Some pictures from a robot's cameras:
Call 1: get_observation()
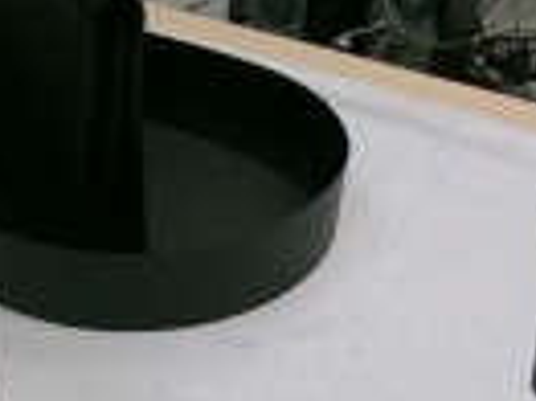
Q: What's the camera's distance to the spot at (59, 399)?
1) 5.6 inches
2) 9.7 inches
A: 2
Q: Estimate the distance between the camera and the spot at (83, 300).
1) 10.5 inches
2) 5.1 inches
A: 1
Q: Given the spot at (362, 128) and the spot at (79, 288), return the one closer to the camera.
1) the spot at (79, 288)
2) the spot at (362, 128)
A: 1
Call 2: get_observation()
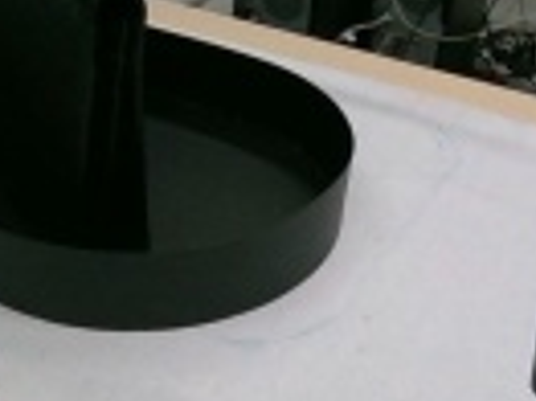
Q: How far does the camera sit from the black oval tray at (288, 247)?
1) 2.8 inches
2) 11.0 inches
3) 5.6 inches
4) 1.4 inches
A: 2
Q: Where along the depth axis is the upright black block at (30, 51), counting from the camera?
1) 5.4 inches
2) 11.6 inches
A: 2
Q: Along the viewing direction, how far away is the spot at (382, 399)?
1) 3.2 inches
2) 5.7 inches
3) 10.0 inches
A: 3
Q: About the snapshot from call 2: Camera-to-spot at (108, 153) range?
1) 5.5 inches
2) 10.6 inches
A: 2
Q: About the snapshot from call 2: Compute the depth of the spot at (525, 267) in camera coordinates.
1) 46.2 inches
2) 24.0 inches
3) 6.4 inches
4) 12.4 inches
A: 4
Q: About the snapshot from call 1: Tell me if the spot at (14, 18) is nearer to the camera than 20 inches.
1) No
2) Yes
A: 2
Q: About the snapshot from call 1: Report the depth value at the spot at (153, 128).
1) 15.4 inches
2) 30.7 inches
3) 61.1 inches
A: 1
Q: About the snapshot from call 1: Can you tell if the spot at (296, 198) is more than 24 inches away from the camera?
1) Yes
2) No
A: 2
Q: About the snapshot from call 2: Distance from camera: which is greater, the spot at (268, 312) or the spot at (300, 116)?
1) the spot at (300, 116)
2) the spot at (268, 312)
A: 1
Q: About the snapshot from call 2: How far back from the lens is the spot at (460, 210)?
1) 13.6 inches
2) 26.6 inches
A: 1
